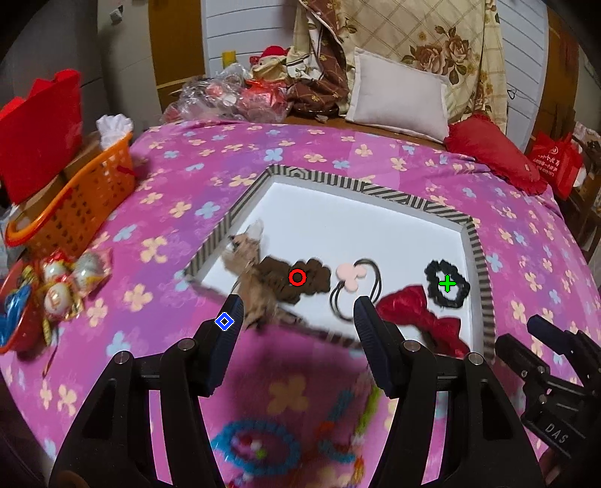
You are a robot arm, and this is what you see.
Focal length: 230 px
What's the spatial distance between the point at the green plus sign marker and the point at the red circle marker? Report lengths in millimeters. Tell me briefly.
approx 190mm
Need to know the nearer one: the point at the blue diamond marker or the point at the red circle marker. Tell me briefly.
It looks like the point at the blue diamond marker is nearer.
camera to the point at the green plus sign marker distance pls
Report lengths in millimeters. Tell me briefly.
245mm.
